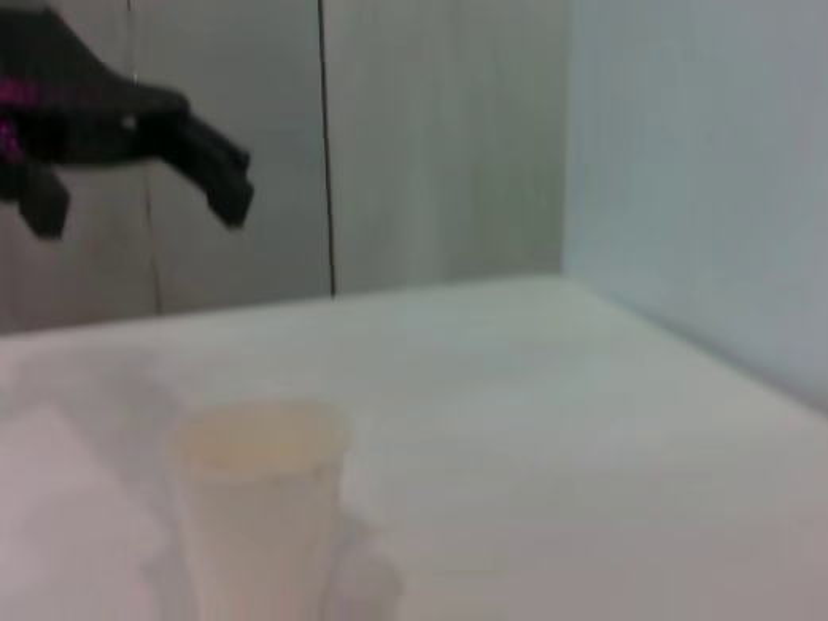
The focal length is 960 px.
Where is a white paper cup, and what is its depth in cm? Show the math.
Location: (258, 502)
Opposite edges: (178, 510), (339, 510)
Size in the image = 339 - 178 = 161 px
Real size ≈ 6.3 cm
Depth = focal length × real size / size in the image = 960 × 6.3 / 161 = 37.6 cm
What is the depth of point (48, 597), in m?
0.424
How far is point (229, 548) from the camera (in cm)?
38.5
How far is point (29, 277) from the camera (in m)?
1.789
